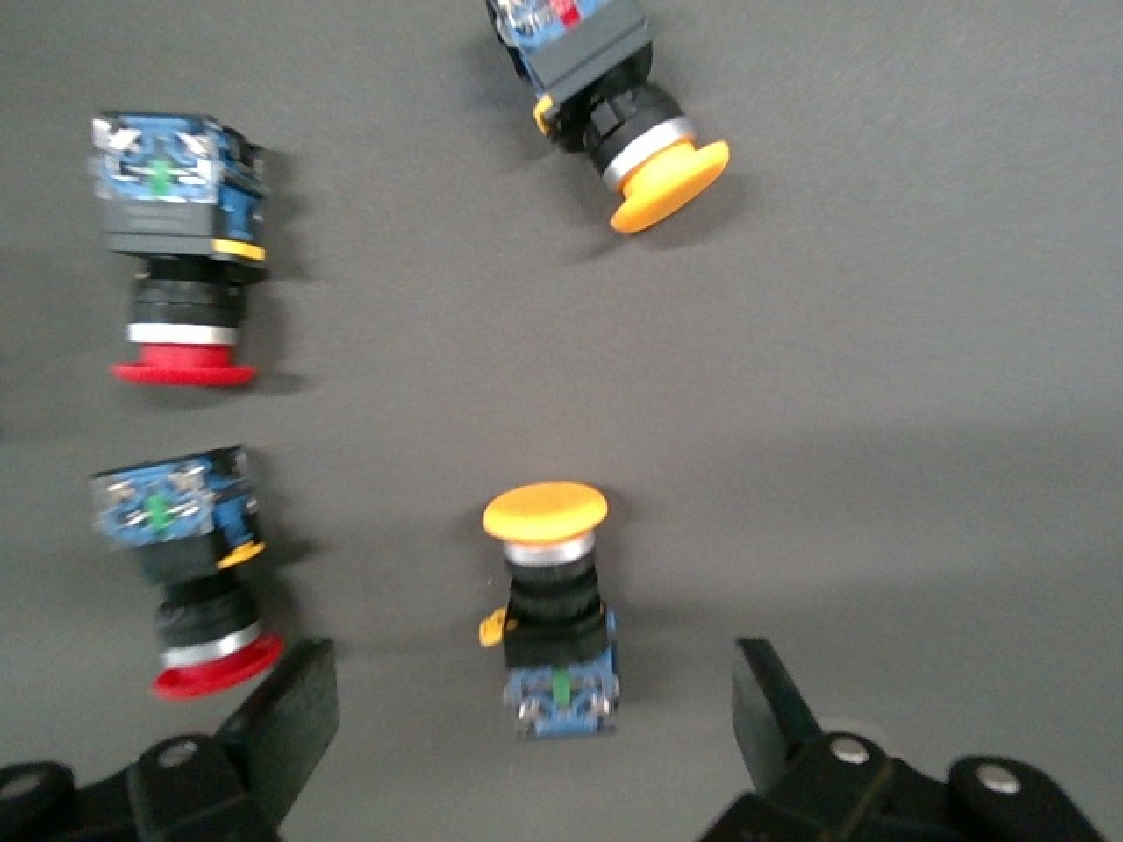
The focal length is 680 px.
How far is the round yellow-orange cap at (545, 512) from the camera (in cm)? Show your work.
Real span ≈ 3.7 cm
Edge pixels: (485, 512), (606, 512)
Span in the image = 606 - 485 = 121 px
Distance = focal length · real span / span in the image = 680 · 3.7 / 121 = 20.8 cm
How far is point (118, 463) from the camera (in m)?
0.235
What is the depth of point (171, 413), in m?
0.232
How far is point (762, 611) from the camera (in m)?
0.236
